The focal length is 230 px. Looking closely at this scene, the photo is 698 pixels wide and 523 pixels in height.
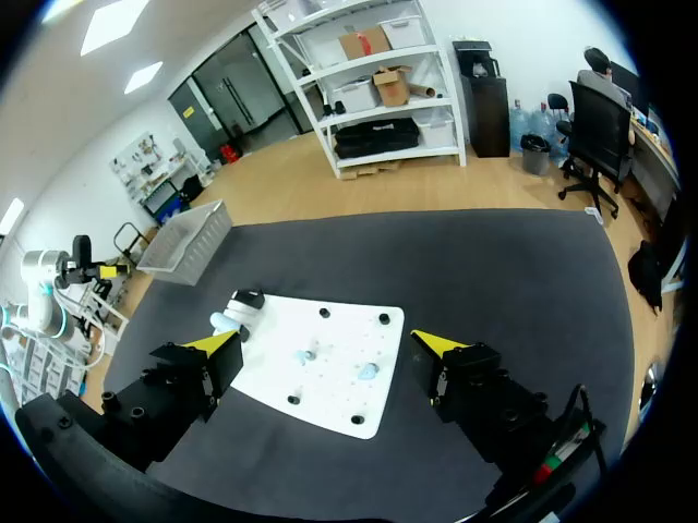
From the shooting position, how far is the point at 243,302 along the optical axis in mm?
351

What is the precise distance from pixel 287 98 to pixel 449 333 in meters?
4.00

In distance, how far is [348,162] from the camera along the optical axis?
6.483 feet

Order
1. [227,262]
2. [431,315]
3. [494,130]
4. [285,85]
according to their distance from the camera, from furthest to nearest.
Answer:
[285,85] → [494,130] → [227,262] → [431,315]

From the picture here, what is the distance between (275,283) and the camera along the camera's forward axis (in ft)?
1.26

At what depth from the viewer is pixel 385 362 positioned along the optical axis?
23.2 cm

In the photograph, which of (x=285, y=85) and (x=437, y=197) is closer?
(x=437, y=197)

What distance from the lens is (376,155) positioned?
6.067 feet

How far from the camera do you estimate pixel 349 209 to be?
5.654 feet

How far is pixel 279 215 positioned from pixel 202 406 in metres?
2.09

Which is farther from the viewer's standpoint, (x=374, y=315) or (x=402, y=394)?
(x=374, y=315)

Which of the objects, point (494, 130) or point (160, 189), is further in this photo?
point (160, 189)

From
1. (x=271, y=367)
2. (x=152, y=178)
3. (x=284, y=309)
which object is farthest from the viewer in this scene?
(x=152, y=178)

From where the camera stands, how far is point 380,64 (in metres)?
1.40

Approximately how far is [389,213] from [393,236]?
5.9 centimetres

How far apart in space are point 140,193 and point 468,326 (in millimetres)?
4951

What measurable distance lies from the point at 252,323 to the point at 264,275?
0.10m

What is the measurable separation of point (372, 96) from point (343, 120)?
319 mm

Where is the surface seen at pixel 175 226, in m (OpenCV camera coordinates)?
(-0.570, -0.103, 0.683)

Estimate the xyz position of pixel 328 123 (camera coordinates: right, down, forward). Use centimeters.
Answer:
(-4.3, -105.2, 164.2)

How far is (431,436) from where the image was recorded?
0.528 feet

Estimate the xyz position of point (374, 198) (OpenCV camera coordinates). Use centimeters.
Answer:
(30.5, -42.2, 169.4)

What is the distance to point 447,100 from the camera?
1.20 meters
